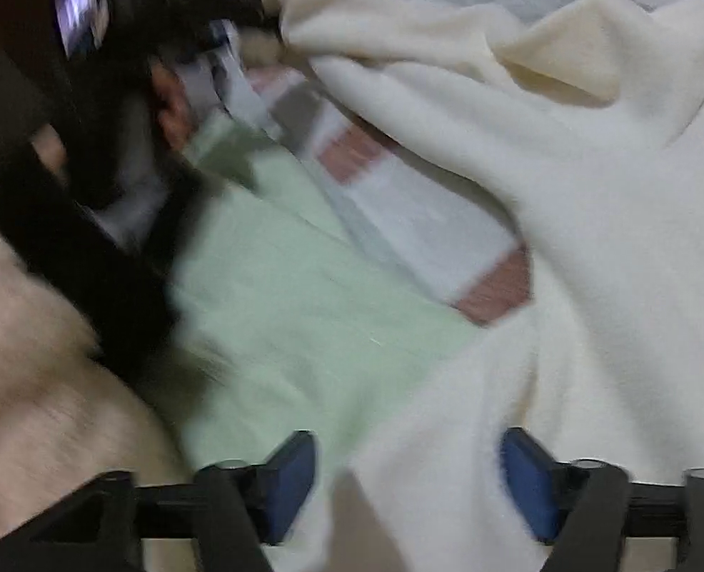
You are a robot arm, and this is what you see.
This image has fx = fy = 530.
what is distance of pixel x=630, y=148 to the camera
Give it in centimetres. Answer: 22.0 cm.
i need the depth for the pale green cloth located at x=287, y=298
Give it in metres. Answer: 0.286 m.
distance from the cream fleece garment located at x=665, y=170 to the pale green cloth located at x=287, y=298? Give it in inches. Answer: 7.8 in.
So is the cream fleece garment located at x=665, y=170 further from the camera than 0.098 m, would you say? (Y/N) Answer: Y.
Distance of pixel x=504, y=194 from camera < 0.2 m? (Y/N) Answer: N.
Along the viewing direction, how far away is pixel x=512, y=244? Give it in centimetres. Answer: 24.8 cm.
